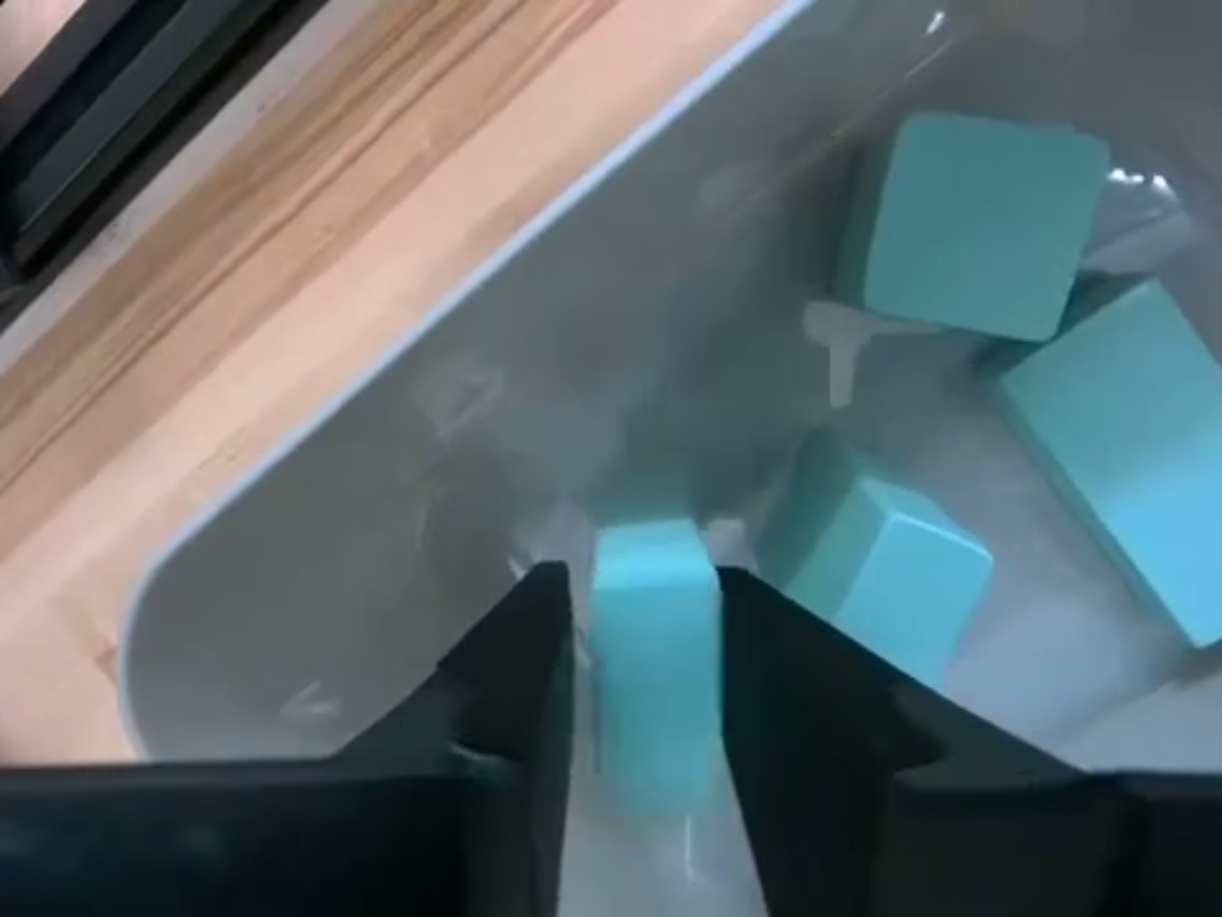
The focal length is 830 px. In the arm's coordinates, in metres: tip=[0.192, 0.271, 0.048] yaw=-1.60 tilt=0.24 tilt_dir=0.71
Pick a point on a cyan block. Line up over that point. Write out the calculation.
Cyan block: at (1164, 462)
Where the gripper would land: (667, 609)
Gap right in the image: about 0.081 m
Gap up in the image: about 0.014 m
Image right, in the arm's axes = (cos(yaw), sin(yaw)) = (cos(-1.60), sin(-1.60)) = (-0.029, -1.000)
Image up, in the arm's axes = (-sin(yaw), cos(yaw)) = (1.000, -0.029)
Move = gap right * image right + gap up * image up = 0.081 * (-0.029, -1.000) + 0.014 * (1.000, -0.029) = (0.012, -0.081) m
Target = tip + move = (0.192, 0.271) + (0.012, -0.081) = (0.204, 0.190) m
Length of the move = sqrt(0.012^2 + (-0.081)^2) = 0.082 m
Lined up to begin with (within 0.02 m)? 0.082 >= 0.02, so no
